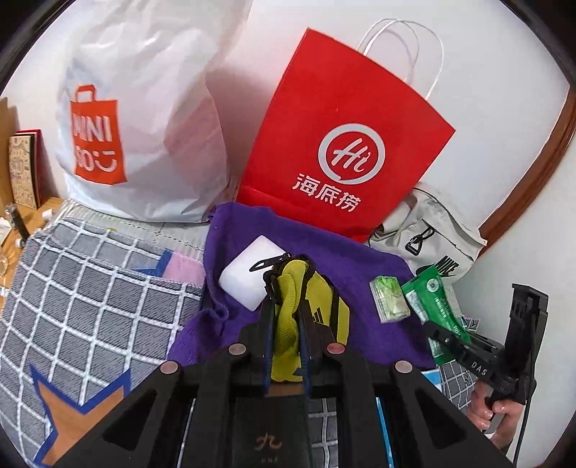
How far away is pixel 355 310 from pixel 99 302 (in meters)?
0.326

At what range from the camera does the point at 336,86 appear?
18.1 centimetres

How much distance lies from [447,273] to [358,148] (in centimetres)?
36.6

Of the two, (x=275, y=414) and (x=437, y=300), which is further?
(x=437, y=300)

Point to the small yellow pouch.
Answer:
[323, 300]

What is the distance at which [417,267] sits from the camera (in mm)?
382

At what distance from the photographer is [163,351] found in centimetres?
17.1

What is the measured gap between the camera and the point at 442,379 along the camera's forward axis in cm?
26.8

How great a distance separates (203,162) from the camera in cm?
21.7

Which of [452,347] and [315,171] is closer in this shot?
[452,347]

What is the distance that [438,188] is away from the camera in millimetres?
411

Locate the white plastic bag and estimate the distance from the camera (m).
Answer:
(143, 126), 0.127 m

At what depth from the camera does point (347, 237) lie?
13.23 inches

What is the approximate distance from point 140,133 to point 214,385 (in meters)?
0.181

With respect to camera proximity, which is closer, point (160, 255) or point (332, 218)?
point (160, 255)

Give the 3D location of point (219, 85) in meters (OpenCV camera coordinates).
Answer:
(-0.098, -0.249, 0.256)

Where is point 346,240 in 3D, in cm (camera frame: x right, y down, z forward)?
(9.7, -1.5, 33.3)

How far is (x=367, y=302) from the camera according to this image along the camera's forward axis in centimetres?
32.2

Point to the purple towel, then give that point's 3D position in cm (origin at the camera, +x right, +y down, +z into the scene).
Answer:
(342, 259), at (9.3, 1.5, 34.4)

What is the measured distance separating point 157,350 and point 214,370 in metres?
0.156
